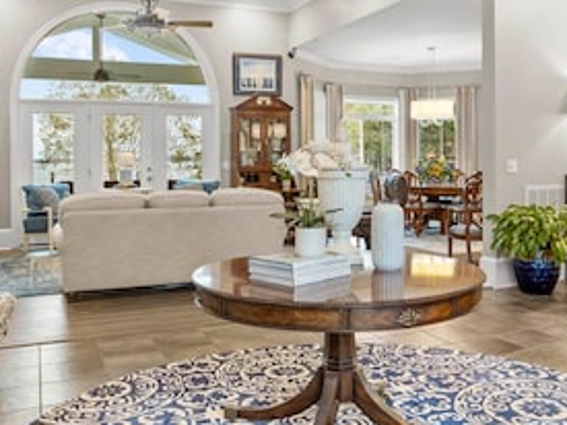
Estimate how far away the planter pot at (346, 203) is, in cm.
263.9
